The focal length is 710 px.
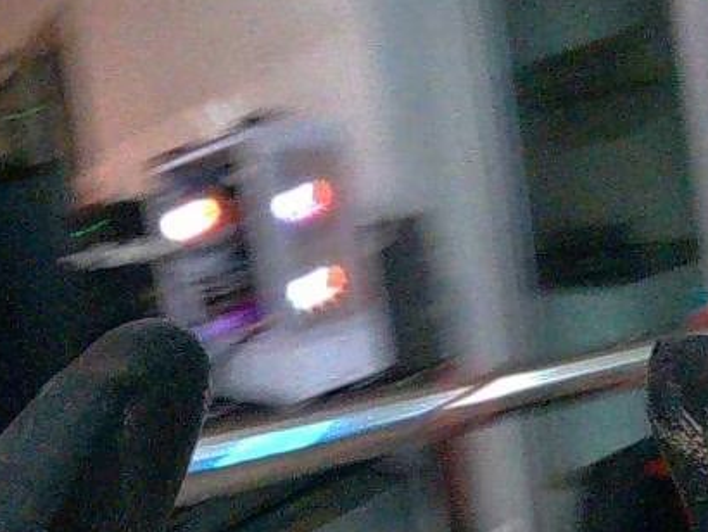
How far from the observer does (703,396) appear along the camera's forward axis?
3.28 inches

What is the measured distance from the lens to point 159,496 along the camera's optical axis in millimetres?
76

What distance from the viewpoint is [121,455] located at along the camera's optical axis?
0.228 feet

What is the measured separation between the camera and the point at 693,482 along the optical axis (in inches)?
3.23

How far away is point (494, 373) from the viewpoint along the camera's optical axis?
11.53 inches

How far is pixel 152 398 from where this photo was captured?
0.08 m

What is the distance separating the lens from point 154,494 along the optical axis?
74 millimetres

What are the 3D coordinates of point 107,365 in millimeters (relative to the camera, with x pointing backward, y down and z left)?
(-79, 11, 28)

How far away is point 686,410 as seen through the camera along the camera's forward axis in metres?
0.09

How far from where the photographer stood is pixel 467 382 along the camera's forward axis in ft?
0.95
